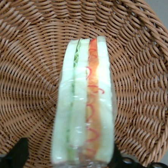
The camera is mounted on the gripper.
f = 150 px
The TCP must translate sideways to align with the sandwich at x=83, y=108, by 1.6 centimeters to the right.
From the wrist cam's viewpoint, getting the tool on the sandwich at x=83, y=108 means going up.
